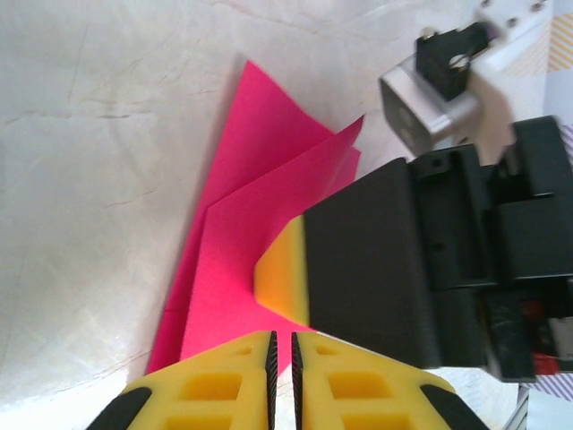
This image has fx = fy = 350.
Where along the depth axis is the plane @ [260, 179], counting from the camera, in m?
roughly 0.147 m

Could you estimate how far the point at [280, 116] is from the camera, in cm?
roughly 15.6 cm

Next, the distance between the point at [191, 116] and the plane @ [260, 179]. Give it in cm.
roughly 3.8 cm

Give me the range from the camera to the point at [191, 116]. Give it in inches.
roughly 5.0 in

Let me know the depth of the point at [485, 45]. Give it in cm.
roughly 13.3 cm

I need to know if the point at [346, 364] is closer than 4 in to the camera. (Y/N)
Y

